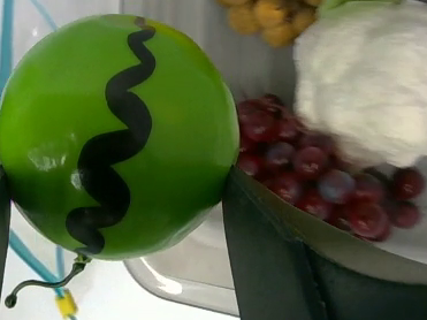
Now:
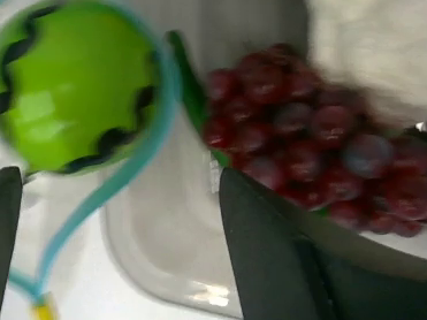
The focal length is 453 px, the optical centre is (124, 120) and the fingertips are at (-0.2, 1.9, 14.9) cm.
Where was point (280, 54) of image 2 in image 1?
[271, 103]
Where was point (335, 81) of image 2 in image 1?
[313, 127]
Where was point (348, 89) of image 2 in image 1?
[322, 134]
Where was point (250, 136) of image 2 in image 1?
[247, 165]
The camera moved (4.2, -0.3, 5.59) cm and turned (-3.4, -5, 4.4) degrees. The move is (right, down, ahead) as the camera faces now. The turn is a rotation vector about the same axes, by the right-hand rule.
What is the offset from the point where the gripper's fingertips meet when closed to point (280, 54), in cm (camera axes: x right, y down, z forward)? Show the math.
Match in image 1: (271, 103)
Lens distortion: small
Without the rotation = (271, 103) rotated by (3.4, 5, -4.4) degrees = (314, 62)
Shift in x = 314 - 280 = 34 px
Pixels from centre = 314 - 124 = 190 px
Depth = (focal length · move right - pixels from centre · move ahead) / shift = (453 · 4.2 - 190 · 5.59) / 34 = (1902.6 - 1062.1) / 34 = 840.5 / 34 = 24.7 cm
Right of the camera = (x - centre x) · depth / focal length = (280 - 124) · 24.7 / 453 = 8.5 cm
Down from the camera = (y - centre y) · depth / focal length = (54 - 120) · 24.7 / 453 = -3.6 cm
From the fingertips = (right, down, depth) - fingertips = (8.5, -3.6, 24.7) - (-0.2, 1.9, 14.9) = (8.7, -5.5, 9.8) cm
Is that point where the fingertips would close? no
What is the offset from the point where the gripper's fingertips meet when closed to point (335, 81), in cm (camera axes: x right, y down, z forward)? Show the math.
Match in image 1: (313, 127)
Lens distortion: small
Without the rotation = (313, 127) rotated by (3.4, 5, -4.4) degrees = (361, 83)
Shift in x = 361 - 335 = 26 px
Pixels from centre = 361 - 124 = 237 px
Depth = (focal length · move right - pixels from centre · move ahead) / shift = (453 · 4.2 - 237 · 5.59) / 26 = (1902.6 - 1324.83) / 26 = 577.77 / 26 = 22.2 cm
Right of the camera = (x - centre x) · depth / focal length = (335 - 124) · 22.2 / 453 = 10.3 cm
Down from the camera = (y - centre y) · depth / focal length = (81 - 120) · 22.2 / 453 = -1.9 cm
From the fingertips = (right, down, depth) - fingertips = (10.3, -1.9, 22.2) - (-0.2, 1.9, 14.9) = (10.5, -3.8, 7.3) cm
Is that point where the fingertips would close? no
